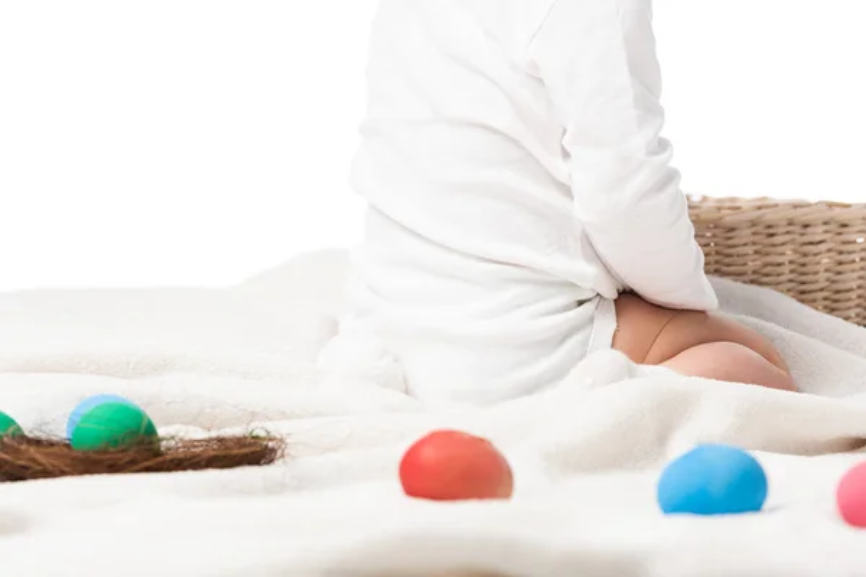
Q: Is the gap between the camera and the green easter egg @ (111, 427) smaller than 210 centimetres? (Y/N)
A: Y.
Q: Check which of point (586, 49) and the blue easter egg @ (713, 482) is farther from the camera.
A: Point (586, 49).
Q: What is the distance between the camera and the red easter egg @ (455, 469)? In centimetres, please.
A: 113.1 centimetres.
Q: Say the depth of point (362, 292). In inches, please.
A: 67.9 inches.
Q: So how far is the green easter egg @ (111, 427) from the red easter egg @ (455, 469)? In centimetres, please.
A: 23.7 centimetres.
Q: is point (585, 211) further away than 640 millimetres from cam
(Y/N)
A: Y.
